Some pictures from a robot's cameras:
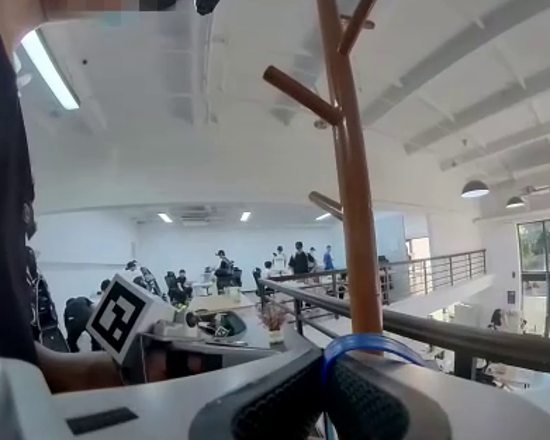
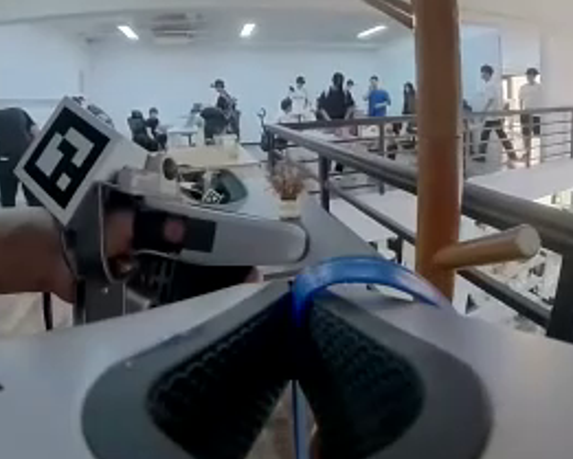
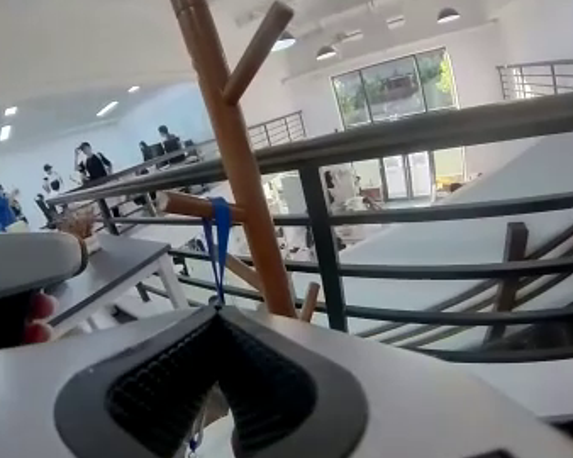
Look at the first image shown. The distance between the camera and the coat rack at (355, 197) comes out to 21cm.
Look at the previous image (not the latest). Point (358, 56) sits 445cm from the camera.
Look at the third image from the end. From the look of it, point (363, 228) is 20cm from the camera.
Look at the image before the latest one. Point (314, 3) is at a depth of 282cm.
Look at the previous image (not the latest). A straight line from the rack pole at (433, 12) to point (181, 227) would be 22cm long.
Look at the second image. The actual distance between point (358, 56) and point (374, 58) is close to 24cm.
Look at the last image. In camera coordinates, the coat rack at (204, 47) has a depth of 17cm.
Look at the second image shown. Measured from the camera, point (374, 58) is 445cm away.
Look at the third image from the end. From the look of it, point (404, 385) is 5cm from the camera.
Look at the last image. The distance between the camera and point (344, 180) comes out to 708cm.
